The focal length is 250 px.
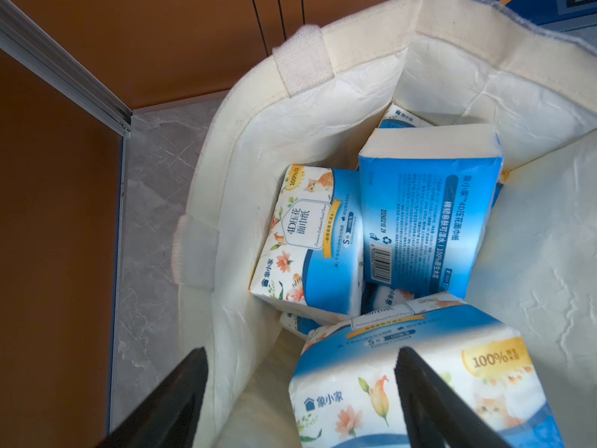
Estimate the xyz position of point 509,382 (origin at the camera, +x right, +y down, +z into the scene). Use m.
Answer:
(0.109, 0.077, 0.128)

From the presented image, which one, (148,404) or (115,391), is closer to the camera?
(148,404)

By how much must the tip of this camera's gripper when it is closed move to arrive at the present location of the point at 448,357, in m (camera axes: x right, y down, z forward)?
(0.080, 0.020, 0.040)

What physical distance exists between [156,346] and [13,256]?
0.714 ft

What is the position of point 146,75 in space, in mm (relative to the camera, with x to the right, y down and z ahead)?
(-284, -260, 471)

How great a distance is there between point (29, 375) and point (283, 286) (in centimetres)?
38.0

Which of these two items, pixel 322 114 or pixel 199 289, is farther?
pixel 322 114

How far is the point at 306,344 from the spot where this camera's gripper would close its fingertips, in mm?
105

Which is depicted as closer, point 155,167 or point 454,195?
point 454,195

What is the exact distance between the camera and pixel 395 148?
0.617ft

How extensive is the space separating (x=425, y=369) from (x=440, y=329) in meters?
0.09

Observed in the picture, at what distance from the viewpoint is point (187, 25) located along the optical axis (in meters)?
0.40

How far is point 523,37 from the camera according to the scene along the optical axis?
0.14m

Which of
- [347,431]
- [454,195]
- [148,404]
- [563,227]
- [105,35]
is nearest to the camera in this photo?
[148,404]

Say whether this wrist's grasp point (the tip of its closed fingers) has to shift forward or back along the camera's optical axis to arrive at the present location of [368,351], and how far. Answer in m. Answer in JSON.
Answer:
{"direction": "forward", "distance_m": 0.056}

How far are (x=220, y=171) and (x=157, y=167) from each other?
1.260 ft

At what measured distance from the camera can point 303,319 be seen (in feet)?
0.84

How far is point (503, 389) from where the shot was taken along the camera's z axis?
0.422ft

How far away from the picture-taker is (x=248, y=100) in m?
0.18

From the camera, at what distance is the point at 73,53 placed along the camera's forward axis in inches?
16.45

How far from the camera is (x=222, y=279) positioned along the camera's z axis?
18.2cm

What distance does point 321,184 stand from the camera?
9.32 inches

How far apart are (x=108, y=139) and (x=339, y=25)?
534 millimetres

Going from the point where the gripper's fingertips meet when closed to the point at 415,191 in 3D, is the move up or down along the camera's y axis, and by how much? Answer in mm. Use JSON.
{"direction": "up", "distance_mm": 71}

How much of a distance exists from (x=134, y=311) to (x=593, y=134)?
0.58 m

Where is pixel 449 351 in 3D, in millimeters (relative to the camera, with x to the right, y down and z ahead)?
(83, 66, 137)

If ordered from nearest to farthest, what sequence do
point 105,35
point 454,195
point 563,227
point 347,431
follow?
point 347,431, point 454,195, point 563,227, point 105,35
